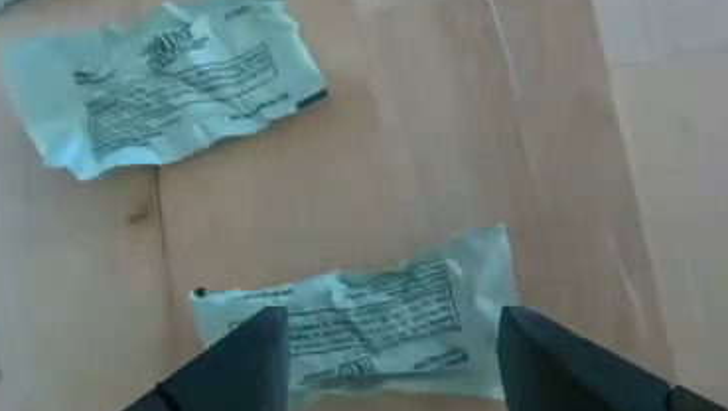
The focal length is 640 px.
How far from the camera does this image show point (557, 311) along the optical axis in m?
0.113

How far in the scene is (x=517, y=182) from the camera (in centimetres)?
11.7

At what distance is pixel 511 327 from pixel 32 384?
91 millimetres

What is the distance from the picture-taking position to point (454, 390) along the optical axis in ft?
0.357

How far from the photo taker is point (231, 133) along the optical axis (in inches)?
4.76

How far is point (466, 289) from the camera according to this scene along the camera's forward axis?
108 mm

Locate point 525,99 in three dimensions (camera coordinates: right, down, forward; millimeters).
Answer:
(29, -19, 119)

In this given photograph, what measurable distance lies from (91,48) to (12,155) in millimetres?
27

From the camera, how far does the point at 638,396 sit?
0.075m

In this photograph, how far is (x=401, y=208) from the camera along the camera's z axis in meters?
0.119

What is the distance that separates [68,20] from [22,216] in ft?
0.134

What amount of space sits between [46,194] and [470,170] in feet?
0.272

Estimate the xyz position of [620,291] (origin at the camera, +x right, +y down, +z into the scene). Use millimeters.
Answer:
(45, 15, 112)

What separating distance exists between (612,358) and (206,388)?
0.053 metres

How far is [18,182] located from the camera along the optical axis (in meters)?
0.127

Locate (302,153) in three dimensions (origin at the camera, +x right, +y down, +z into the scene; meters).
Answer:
(-0.012, -0.010, 0.122)

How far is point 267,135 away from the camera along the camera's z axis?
0.123m

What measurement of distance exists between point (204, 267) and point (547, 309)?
0.208ft
